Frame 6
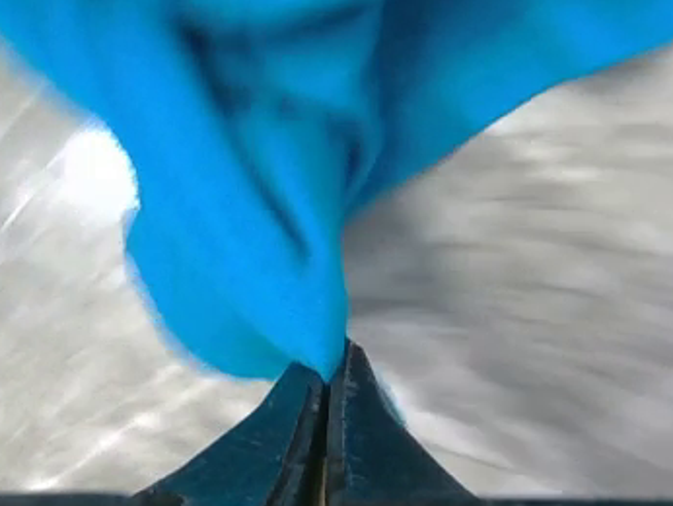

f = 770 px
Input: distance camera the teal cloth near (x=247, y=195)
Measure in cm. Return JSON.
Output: {"result_cm": 18.0}
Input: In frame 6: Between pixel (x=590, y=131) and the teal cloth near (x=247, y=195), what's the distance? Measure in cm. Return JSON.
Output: {"result_cm": 8.9}
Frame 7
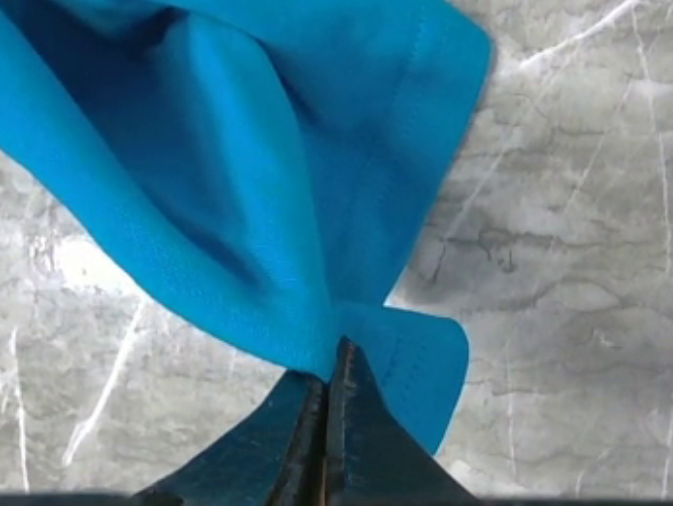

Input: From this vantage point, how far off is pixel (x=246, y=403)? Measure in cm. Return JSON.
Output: {"result_cm": 23.7}
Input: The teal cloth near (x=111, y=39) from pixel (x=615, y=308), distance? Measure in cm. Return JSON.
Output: {"result_cm": 15.4}
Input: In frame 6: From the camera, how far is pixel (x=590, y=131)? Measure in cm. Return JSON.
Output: {"result_cm": 19.5}
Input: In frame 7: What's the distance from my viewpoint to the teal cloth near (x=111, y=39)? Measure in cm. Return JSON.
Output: {"result_cm": 21.1}
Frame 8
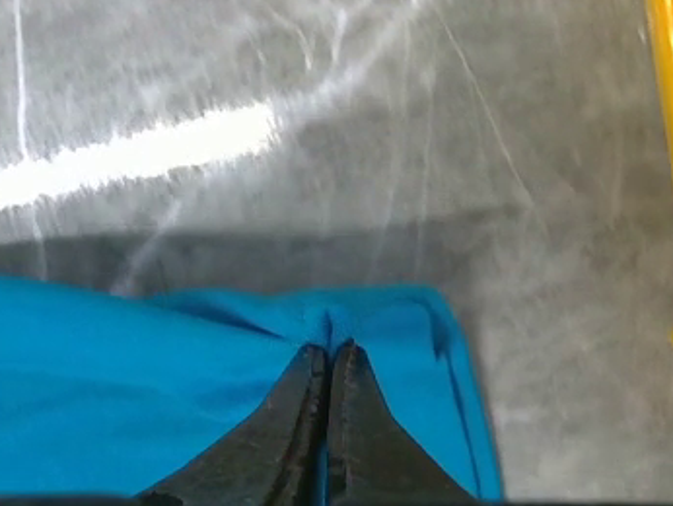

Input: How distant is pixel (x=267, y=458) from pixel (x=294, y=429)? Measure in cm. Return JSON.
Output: {"result_cm": 1.0}
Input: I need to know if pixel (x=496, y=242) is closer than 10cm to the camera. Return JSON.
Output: {"result": false}
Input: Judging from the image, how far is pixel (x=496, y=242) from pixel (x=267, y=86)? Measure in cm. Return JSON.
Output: {"result_cm": 8.0}
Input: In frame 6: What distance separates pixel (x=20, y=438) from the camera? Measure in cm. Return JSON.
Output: {"result_cm": 24.8}
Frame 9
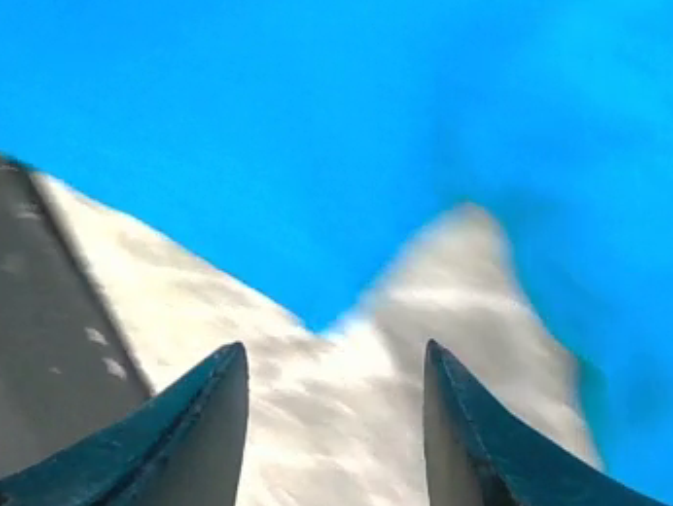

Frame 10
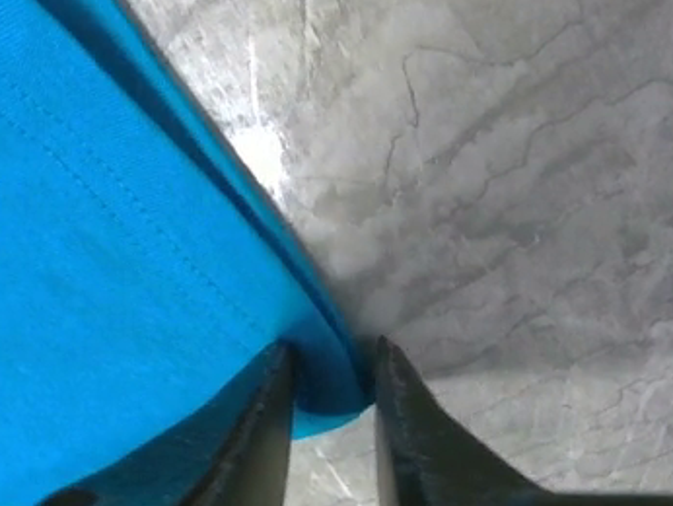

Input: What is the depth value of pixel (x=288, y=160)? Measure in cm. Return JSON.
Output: {"result_cm": 13.1}
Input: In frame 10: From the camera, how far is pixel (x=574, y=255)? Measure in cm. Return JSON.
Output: {"result_cm": 13.3}
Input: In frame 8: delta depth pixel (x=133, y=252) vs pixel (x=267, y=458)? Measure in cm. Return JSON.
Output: {"result_cm": 15.1}
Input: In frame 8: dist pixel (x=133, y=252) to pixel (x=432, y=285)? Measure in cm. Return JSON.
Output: {"result_cm": 9.3}
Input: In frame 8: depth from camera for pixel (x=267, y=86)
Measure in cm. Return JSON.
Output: {"result_cm": 22.3}
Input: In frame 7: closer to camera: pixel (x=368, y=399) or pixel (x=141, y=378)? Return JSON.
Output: {"result": "pixel (x=368, y=399)"}
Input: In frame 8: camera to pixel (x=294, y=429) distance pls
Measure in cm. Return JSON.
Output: {"result_cm": 9.9}
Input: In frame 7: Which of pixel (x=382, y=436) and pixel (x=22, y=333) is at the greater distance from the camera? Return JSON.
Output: {"result": "pixel (x=22, y=333)"}
